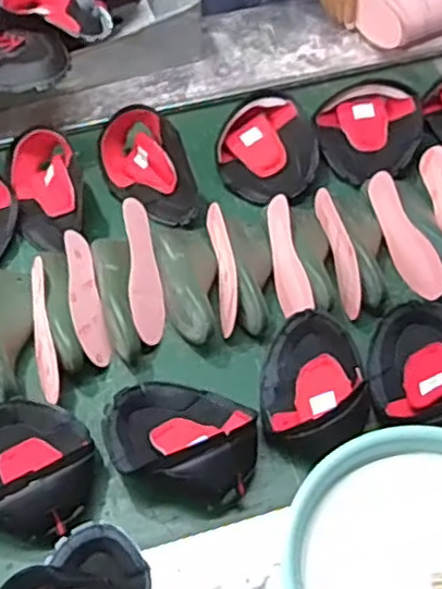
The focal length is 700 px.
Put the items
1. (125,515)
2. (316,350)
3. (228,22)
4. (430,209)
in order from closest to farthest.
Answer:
(125,515)
(316,350)
(430,209)
(228,22)

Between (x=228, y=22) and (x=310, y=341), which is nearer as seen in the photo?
(x=310, y=341)

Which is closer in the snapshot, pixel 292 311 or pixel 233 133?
pixel 292 311

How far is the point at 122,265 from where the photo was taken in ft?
3.339

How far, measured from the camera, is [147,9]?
55.97 inches

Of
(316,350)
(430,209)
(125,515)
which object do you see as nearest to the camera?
(125,515)

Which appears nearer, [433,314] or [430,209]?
[433,314]

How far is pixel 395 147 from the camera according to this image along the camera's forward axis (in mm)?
1199

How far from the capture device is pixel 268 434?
3.029 ft

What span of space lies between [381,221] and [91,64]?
1.930ft

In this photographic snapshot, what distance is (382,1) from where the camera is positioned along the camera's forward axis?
4.379 feet

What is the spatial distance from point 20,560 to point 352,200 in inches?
28.72

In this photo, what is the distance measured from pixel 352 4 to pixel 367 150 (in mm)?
329

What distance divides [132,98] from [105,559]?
852mm

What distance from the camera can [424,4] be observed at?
1.308m

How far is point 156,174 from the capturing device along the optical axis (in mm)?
1183

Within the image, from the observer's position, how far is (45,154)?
1.200 m

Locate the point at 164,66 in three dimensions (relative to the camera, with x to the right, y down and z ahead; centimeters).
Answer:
(-10.4, -42.0, 134.3)

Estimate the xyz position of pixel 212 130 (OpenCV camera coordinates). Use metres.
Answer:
(-0.013, -0.273, 1.199)

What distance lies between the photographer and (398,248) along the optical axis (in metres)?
1.084

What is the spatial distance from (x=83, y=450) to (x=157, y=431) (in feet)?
0.323

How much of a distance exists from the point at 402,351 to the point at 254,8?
0.837 m

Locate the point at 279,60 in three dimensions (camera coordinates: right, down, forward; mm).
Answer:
(111, -441, 1366)
